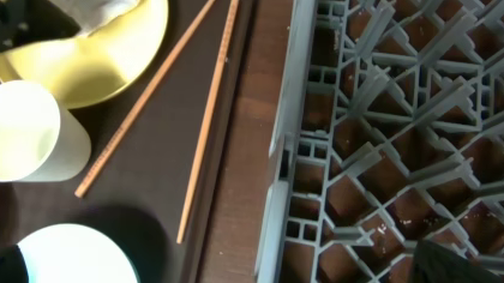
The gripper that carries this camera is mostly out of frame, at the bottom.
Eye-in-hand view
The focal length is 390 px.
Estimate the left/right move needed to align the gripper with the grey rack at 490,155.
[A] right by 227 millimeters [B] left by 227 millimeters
[A]
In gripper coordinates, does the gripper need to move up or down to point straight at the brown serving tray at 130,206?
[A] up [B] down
[B]
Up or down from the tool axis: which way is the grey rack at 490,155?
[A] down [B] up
[A]
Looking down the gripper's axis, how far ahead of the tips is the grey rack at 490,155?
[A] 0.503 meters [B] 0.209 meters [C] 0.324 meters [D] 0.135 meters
[B]
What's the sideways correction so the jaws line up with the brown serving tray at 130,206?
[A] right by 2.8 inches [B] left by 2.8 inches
[B]
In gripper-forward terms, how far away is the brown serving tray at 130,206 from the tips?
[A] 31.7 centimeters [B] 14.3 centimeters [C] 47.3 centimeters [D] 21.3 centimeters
[D]
